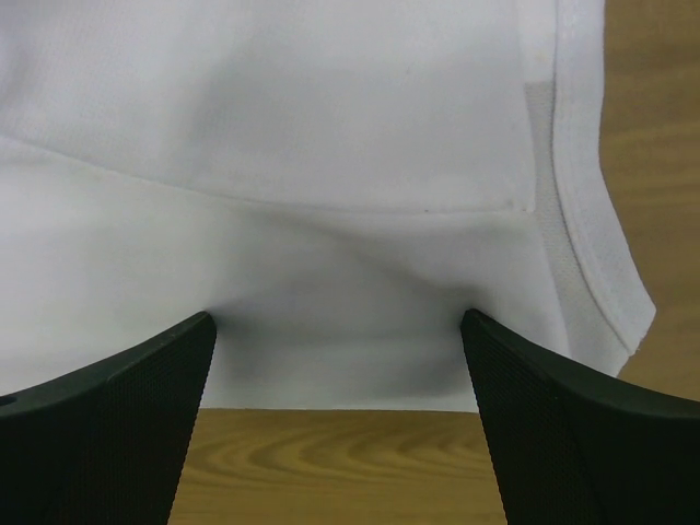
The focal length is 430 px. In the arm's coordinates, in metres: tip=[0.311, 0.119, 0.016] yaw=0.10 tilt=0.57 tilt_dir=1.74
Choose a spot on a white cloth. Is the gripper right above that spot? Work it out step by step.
White cloth: pixel (314, 172)
Where the gripper would land: (336, 317)
Error right in the picture: about -0.005 m
Error up in the picture: about 0.051 m
Picture right, in the arm's axes = (cos(yaw), sin(yaw)) = (cos(0.10), sin(0.10)) = (0.995, 0.100)
Picture up, in the arm's axes = (-sin(yaw), cos(yaw)) = (-0.100, 0.995)
Move = error right * picture right + error up * picture up = -0.005 * (0.995, 0.100) + 0.051 * (-0.100, 0.995) = (-0.010, 0.050) m
New position = tip + move = (0.311, 0.119) + (-0.010, 0.050) = (0.301, 0.169) m
Distance to move = sqrt((-0.010)^2 + 0.050^2) = 0.051 m
Lined up (within 0.02 m)? 0.051 >= 0.02, so no
